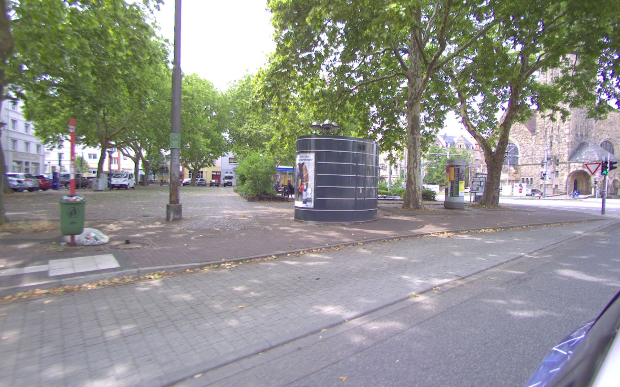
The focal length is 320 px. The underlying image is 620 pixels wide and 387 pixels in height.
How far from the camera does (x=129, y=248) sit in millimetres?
6247

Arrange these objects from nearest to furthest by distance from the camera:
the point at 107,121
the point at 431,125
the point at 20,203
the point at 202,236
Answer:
the point at 202,236 → the point at 20,203 → the point at 431,125 → the point at 107,121

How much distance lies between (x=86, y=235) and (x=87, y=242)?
25 centimetres

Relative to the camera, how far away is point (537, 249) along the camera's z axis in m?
8.06

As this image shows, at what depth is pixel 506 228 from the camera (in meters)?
11.9

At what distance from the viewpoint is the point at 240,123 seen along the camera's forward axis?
2284 inches

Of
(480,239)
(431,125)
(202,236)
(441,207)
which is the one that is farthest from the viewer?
(431,125)

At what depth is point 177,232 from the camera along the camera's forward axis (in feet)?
26.2

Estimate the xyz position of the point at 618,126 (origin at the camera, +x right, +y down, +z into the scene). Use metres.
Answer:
(67.16, -13.06, 68.80)

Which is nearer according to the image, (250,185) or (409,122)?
(409,122)

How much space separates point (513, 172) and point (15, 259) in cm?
8506

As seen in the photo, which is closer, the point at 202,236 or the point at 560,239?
the point at 202,236

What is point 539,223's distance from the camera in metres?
13.0

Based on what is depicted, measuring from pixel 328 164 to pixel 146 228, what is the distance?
550 cm

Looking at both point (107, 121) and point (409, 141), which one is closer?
point (409, 141)

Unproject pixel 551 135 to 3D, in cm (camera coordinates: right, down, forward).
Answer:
(5148, -1095, 6724)

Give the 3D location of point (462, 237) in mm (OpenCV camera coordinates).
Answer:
(4620, 1363, 9450)

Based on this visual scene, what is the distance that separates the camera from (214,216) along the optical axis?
36.9 feet

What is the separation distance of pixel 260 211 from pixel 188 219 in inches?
146

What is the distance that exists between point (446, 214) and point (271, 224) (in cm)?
862

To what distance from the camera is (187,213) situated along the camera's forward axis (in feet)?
38.8

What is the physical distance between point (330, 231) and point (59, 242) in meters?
6.39

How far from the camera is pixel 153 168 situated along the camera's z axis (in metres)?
71.7
